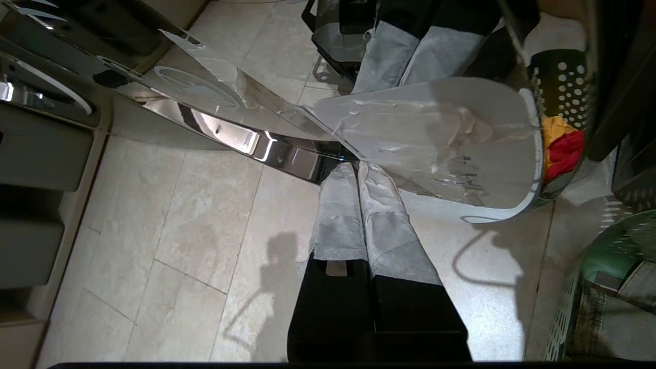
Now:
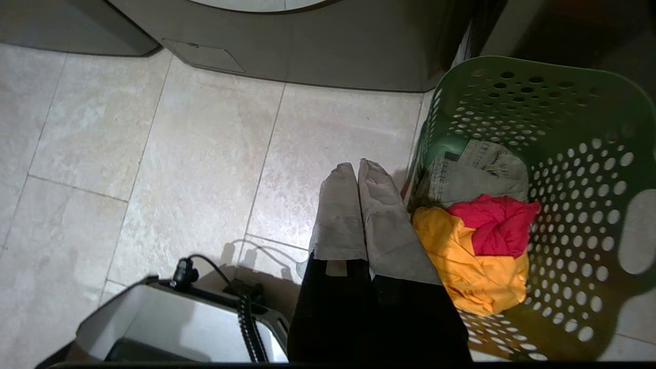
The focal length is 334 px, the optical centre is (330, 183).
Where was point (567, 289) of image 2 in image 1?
out of view
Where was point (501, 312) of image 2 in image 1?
out of view
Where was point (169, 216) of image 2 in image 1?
[262, 314]
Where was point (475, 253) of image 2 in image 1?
out of view
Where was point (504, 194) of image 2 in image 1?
out of view
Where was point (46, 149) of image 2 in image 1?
[167, 236]
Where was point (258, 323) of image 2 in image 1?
out of view
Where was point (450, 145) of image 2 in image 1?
[605, 264]
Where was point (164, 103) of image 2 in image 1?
[260, 195]
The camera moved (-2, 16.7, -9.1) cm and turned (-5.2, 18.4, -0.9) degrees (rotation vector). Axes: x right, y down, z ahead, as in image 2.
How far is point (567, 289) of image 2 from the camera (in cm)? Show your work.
In image 1: out of view, so can't triangulate
Estimated depth ≈ 49.6 cm
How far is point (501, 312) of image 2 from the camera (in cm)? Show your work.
In image 1: out of view, so can't triangulate
Estimated depth ≈ 59.0 cm
